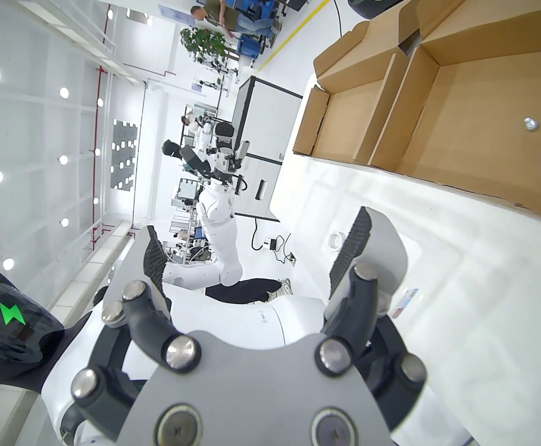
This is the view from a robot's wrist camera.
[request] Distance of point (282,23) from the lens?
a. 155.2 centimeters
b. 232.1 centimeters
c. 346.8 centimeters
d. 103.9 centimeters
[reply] c. 346.8 centimeters
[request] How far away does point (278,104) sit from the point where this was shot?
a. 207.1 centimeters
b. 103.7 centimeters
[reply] b. 103.7 centimeters
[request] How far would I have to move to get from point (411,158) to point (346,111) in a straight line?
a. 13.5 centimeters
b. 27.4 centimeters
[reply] b. 27.4 centimeters
